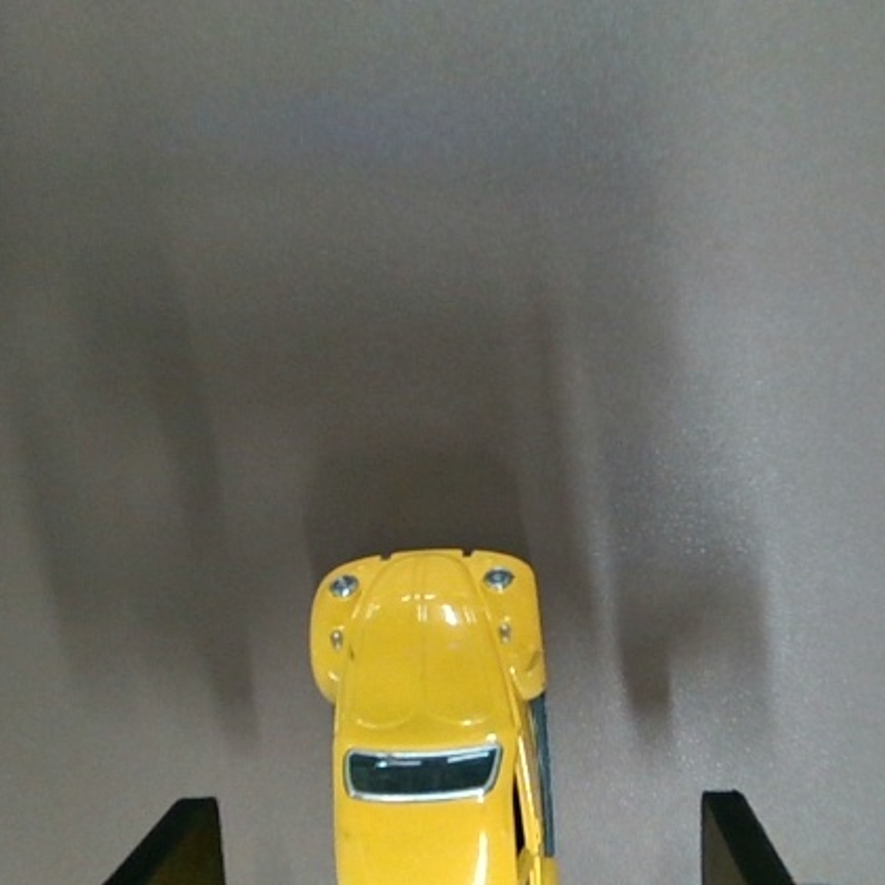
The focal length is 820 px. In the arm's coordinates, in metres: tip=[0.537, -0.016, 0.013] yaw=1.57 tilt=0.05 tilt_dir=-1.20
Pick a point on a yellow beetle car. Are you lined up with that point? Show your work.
Yellow beetle car: at (440, 801)
Spot straight below the gripper: (464, 803)
Offset right in the picture ≈ -0.001 m
Offset up in the picture ≈ 0.016 m
Picture right, in the arm's axes = (cos(yaw), sin(yaw)) = (cos(1.57), sin(1.57)) = (0.001, 1.000)
Picture up, in the arm's axes = (-sin(yaw), cos(yaw)) = (-1.000, 0.001)
Move = offset right * picture right + offset up * picture up = -0.001 * (0.001, 1.000) + 0.016 * (-1.000, 0.001) = (-0.016, -0.001) m
Goal = tip + move = (0.537, -0.016) + (-0.016, -0.001) = (0.521, -0.017) m
Length of the move = sqrt((-0.016)^2 + (-0.001)^2) = 0.016 m
Lined up (within 0.02 m)? 0.016 < 0.02, so yes
